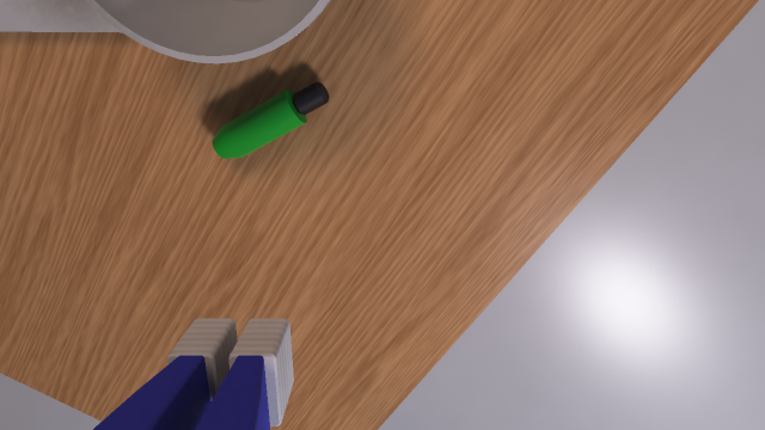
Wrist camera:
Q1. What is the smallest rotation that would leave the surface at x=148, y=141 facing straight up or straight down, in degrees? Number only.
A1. 0

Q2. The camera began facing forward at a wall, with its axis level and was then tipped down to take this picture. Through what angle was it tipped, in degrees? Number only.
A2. 67

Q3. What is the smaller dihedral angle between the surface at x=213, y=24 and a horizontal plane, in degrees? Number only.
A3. 63

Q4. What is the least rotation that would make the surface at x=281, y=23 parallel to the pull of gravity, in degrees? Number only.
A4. 23

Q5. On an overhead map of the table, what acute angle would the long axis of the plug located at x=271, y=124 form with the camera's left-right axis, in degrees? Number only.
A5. 28

